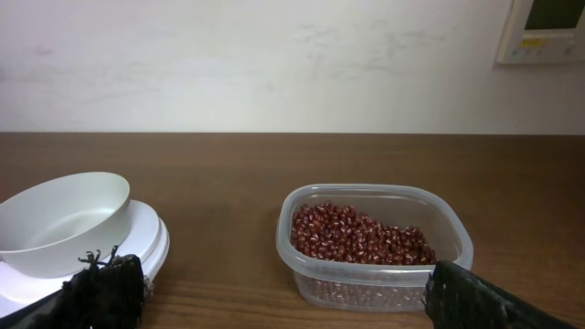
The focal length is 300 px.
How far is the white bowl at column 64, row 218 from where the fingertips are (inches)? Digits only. 13.3
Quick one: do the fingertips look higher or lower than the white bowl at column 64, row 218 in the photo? lower
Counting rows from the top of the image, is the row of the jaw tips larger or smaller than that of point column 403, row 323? smaller
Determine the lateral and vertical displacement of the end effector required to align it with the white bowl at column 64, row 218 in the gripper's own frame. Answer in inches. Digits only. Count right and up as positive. [-9.8, -4.6]
